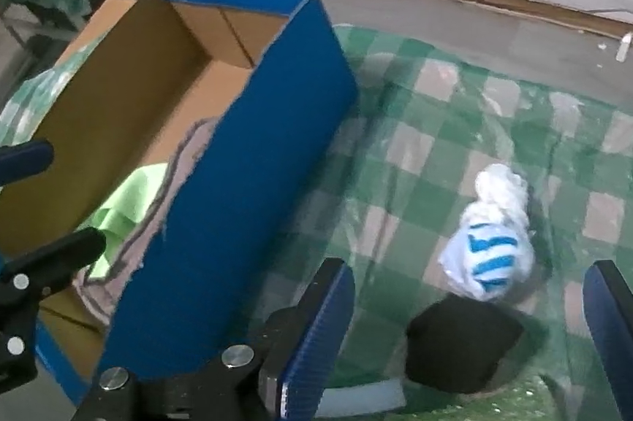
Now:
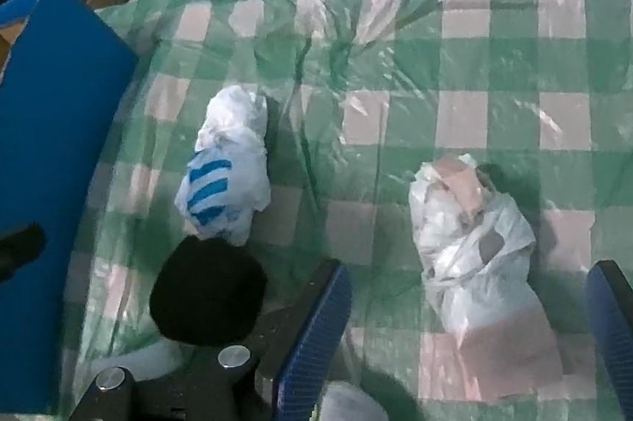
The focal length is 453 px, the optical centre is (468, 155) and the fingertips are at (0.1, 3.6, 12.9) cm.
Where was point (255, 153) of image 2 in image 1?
[528, 234]
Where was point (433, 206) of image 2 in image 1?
out of view
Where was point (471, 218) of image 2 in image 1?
out of view
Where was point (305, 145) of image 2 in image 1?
[553, 231]
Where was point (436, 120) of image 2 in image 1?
out of view
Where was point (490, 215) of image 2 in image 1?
out of view
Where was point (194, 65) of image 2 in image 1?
[439, 124]
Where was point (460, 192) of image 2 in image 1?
out of view
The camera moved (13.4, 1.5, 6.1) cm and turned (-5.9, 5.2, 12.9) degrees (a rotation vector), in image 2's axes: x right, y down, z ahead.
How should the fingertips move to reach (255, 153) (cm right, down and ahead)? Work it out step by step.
Same point in image 1: (528, 234)
Lens distortion: too large to triangulate
Estimated depth ≈ 22.7 cm
Right of the camera ≈ -11.6 cm
Down from the camera ≈ -0.1 cm
From the fingertips = (right, down, depth) - fingertips = (-11.6, -0.1, 22.7) - (0.1, 3.6, 12.9) = (-11.7, -3.7, 9.8) cm
If I closed now, would that point be between the fingertips? no
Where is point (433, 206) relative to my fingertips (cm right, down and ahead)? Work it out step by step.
Same point in image 1: out of view, so can't triangulate
Estimated depth ≈ 19.6 cm
Right of the camera = (x - centre x) × depth / focal length = (433 - 468) × 19.6 / 453 = -1.5 cm
Down from the camera = (y - centre y) × depth / focal length = (206 - 155) × 19.6 / 453 = 2.2 cm
From the fingertips = (right, down, depth) - fingertips = (-1.5, 2.2, 19.6) - (0.1, 3.6, 12.9) = (-1.6, -1.4, 6.7) cm
If I closed now, would that point be between the fingertips? no
